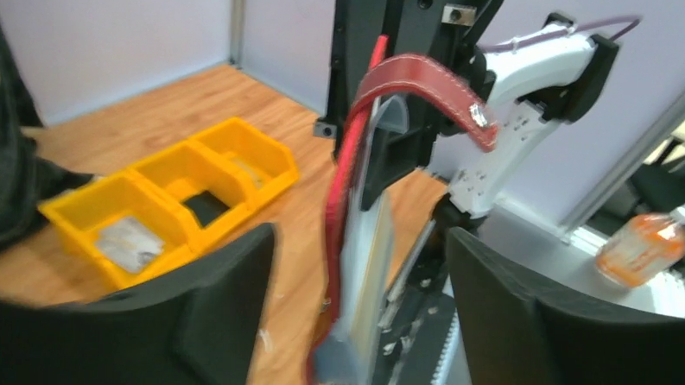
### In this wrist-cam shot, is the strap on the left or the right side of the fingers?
Right

